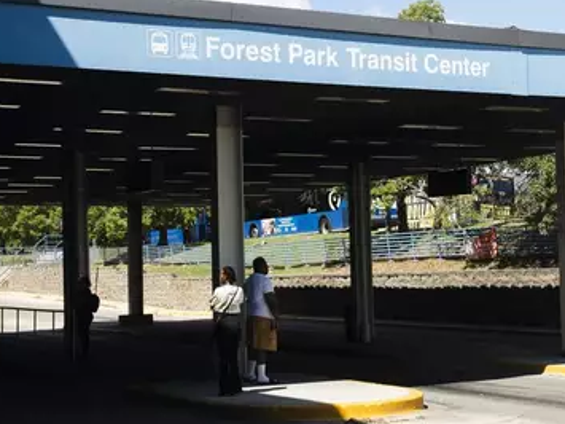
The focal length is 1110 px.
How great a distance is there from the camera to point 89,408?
15553 millimetres

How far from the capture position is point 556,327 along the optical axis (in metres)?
31.6

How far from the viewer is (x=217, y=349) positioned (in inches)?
612

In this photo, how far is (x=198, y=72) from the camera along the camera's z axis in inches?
585

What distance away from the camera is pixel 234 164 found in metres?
17.6

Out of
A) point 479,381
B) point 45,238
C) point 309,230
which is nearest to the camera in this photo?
point 479,381

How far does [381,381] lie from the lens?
18461 millimetres

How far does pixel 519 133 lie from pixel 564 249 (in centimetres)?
368

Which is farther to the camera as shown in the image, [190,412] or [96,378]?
[96,378]

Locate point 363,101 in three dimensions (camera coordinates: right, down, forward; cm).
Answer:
(132, -180, 1814)

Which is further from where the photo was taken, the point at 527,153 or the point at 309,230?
the point at 309,230

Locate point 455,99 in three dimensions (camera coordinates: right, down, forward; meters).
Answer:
(2.79, -1.80, 17.82)

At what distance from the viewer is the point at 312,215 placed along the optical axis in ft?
214

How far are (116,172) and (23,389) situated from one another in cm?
1456

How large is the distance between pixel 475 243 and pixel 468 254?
26.4 inches

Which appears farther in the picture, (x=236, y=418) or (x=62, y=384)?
(x=62, y=384)

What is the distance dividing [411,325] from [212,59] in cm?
2233

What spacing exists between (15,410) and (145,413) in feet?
6.83

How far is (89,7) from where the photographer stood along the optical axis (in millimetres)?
13974

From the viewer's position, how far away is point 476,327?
3328cm

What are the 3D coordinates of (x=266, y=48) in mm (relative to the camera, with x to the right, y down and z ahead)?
(-216, -2223, 15191)

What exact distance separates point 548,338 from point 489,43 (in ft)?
43.8

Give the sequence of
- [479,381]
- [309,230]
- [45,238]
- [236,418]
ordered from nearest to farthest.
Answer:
[236,418] → [479,381] → [309,230] → [45,238]
